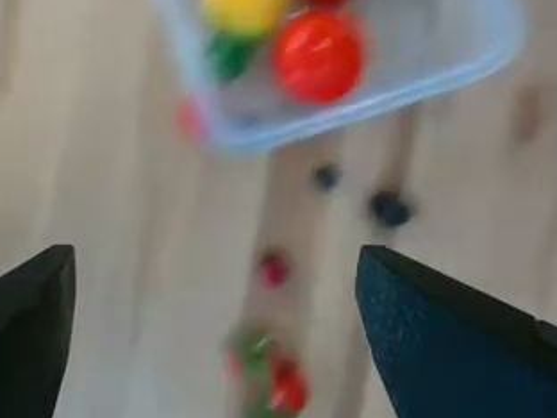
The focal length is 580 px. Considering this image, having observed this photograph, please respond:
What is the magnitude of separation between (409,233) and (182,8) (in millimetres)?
203

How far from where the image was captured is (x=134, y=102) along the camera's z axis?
0.363 metres

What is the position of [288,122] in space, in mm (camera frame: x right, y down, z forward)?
(5, -55, 373)

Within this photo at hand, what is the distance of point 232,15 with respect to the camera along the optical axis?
1.085 feet

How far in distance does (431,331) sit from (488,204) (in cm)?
32.0

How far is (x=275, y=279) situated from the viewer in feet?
1.251

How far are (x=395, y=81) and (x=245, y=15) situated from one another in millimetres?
107

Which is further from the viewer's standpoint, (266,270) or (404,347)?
(266,270)

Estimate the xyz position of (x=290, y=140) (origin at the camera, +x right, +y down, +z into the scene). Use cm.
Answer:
(0.6, -4.4, 37.4)

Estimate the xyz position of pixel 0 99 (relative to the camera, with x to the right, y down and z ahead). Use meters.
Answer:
(-0.183, -0.072, 0.355)

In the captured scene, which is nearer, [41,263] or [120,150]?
[41,263]

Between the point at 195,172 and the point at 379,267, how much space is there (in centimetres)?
27.9

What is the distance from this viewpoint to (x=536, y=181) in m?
0.391

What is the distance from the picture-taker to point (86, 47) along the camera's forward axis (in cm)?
35.7

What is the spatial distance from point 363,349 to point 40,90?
26.9 centimetres

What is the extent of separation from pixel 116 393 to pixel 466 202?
10.15 inches

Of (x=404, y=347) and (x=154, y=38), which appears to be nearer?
(x=404, y=347)

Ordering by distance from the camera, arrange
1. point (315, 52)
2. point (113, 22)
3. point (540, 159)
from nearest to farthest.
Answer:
point (315, 52)
point (113, 22)
point (540, 159)

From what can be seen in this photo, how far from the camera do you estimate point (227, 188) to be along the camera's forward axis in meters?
0.374

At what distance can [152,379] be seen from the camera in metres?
0.381

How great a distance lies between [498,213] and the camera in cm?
39.1

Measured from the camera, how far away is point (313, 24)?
0.326 m

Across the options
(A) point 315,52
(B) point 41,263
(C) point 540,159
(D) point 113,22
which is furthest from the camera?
(C) point 540,159
